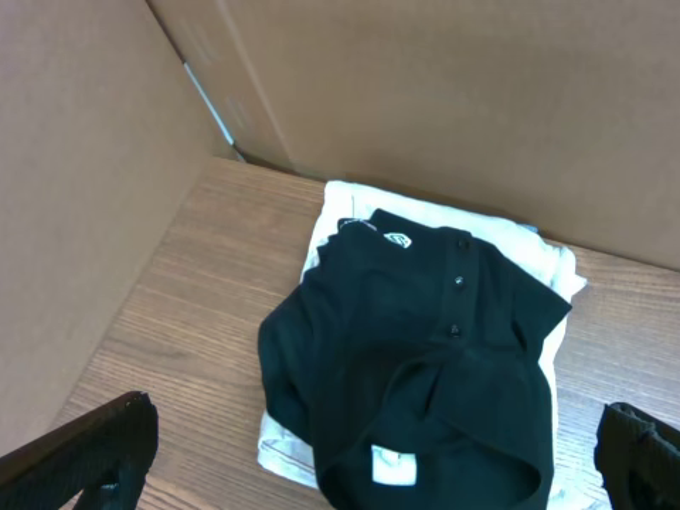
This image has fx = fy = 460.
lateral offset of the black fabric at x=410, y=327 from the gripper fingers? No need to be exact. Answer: right: 2 centimeters
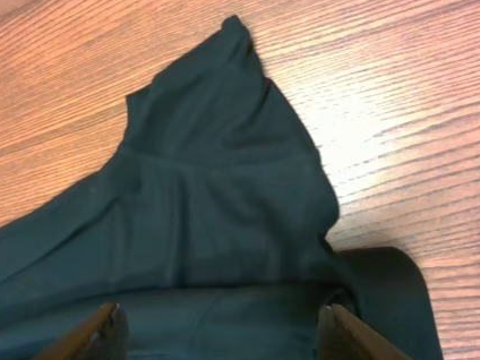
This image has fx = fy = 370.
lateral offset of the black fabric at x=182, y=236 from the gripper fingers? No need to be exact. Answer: left: 4 centimeters
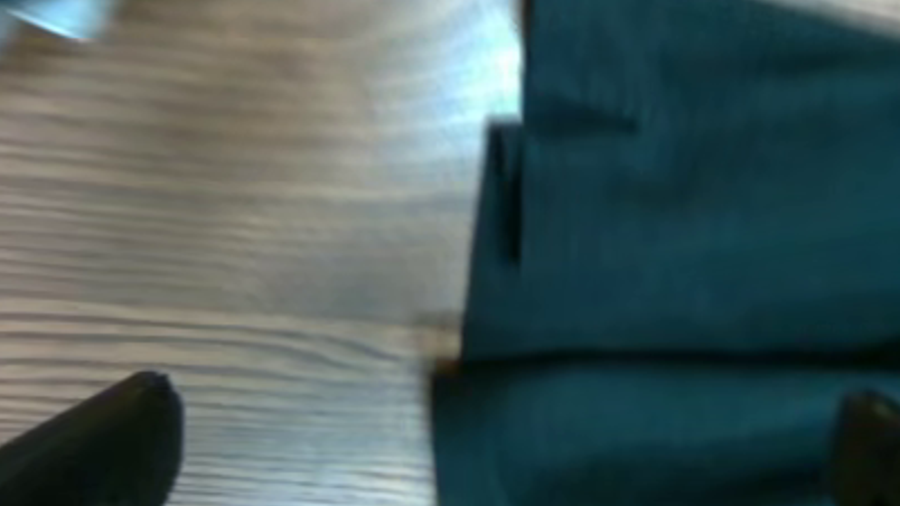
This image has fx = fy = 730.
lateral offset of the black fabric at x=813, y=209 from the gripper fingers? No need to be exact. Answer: right: 11 centimeters
